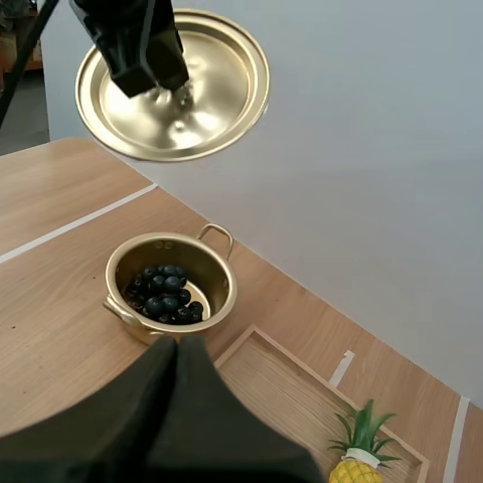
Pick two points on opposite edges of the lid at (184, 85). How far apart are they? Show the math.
Real span ≈ 16.8 cm
Edges: (89, 130), (262, 50)
Span in pixels = sqrt((262 - 89)^2 + (130 - 50)^2) = 191 px
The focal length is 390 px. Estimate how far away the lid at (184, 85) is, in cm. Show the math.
Depth = focal length * real span / span in pixels = 390 * 16.8 / 191 = 34.3 cm
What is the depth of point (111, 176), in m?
0.730
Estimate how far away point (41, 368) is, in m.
0.437
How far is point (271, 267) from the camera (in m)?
0.658
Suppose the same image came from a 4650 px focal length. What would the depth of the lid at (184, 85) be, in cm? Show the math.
Depth = focal length * real span / span in pixels = 4650 * 16.8 / 191 = 409.0 cm
